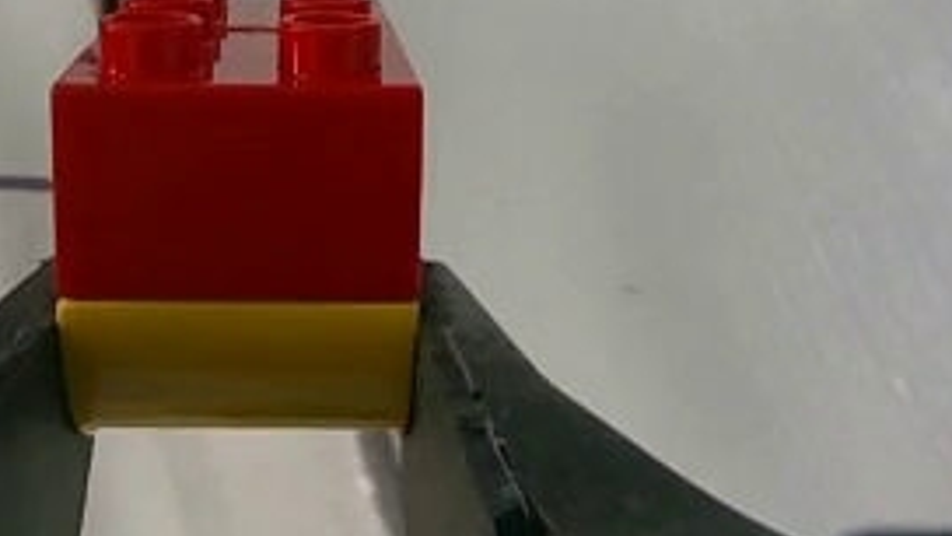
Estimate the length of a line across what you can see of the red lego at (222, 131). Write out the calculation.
True size ≈ 3.1 cm
Edges: (54, 131), (421, 131)
Apparent size = 421 - 54 = 367 px
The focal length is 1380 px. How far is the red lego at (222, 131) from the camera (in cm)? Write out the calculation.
Distance = focal length · true size / apparent size = 1380 · 3.1 / 367 = 11.7 cm
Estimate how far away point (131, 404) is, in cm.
12.6
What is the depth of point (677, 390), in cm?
36.2
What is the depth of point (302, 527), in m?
0.478
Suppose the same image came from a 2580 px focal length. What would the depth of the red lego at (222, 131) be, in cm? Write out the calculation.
Distance = focal length · true size / apparent size = 2580 · 3.1 / 367 = 21.8 cm
